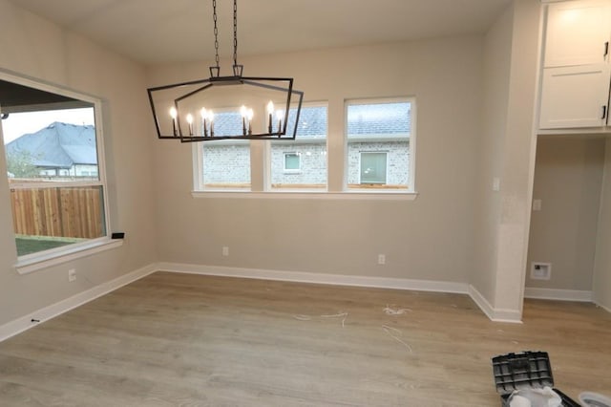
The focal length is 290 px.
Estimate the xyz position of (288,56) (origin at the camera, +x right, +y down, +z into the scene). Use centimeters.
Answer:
(-21, -181, 359)

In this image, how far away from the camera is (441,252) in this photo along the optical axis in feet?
11.3

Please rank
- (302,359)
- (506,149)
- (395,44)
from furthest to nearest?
(395,44), (506,149), (302,359)

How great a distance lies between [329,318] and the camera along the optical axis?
9.32ft

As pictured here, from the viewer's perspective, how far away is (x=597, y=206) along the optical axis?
3.05 meters

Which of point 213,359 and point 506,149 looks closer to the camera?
point 213,359

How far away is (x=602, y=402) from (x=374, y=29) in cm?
335

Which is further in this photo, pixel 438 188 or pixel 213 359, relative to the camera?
pixel 438 188

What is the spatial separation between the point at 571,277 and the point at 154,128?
5.45m

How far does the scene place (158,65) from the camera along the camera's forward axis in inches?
156

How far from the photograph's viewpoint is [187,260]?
4.20 metres

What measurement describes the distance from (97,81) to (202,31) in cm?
141

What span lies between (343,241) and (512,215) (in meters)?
1.78

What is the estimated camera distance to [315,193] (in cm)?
368

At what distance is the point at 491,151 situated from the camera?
9.62ft

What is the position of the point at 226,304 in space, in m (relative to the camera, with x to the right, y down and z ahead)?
(-0.86, 1.10, 3.17)

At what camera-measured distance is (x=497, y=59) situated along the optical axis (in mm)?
2803

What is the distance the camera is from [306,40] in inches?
129

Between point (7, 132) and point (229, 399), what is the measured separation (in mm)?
2986

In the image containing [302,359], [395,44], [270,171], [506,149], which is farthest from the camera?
[270,171]

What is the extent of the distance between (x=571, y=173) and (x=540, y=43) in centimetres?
141

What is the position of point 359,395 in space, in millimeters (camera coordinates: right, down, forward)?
(343, 1218, 1853)

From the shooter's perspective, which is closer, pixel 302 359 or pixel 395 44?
pixel 302 359
